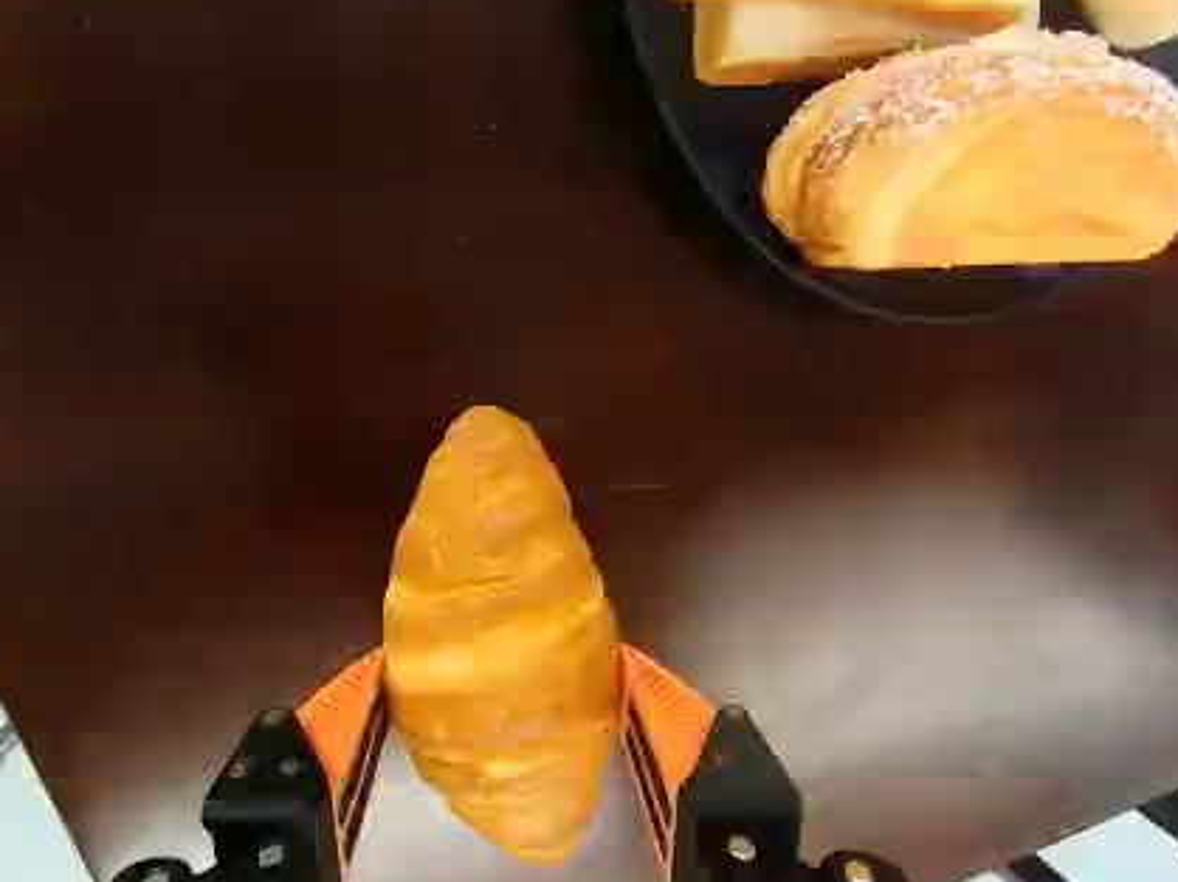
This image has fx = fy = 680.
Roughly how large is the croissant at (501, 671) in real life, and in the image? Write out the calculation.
Actual size ~ 12.2 cm
Opposite edges: (501, 412), (501, 846)
Size in the image = 846 - 412 = 434 px
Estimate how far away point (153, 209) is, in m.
0.18
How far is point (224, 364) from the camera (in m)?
0.20
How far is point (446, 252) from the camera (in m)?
0.20
